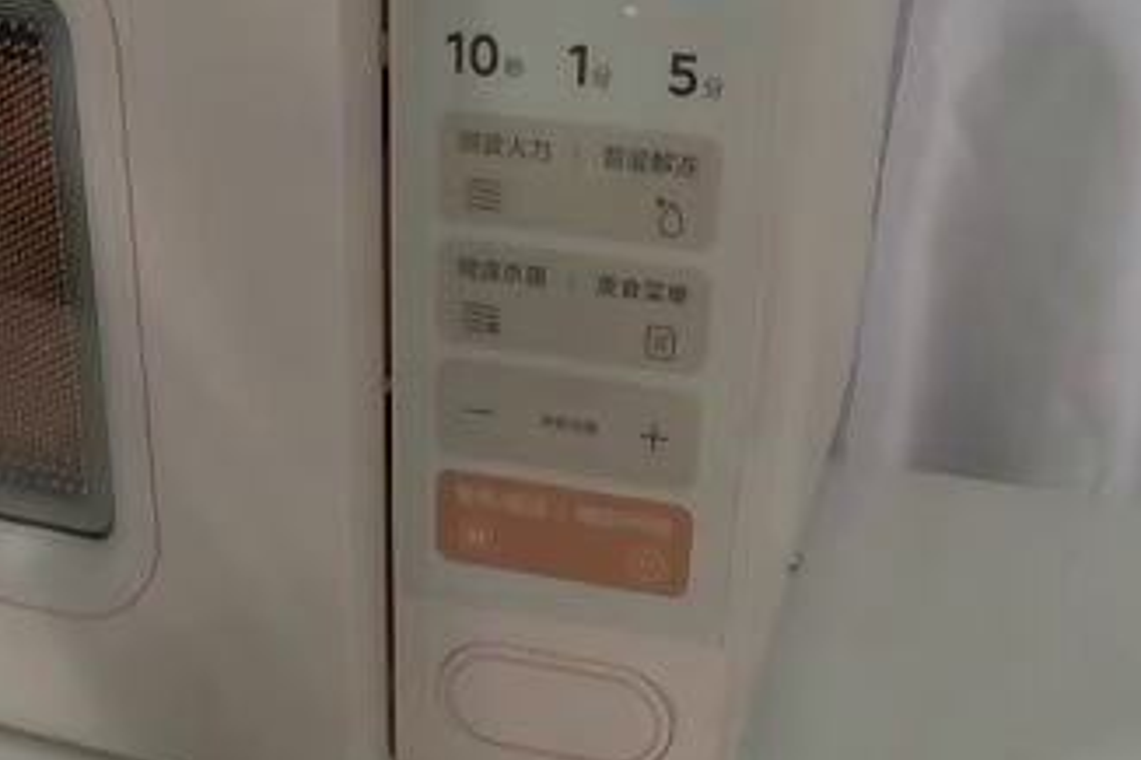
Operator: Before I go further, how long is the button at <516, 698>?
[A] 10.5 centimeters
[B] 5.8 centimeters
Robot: [B]
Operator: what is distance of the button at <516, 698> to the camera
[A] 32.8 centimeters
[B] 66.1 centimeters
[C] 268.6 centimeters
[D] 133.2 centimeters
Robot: [A]
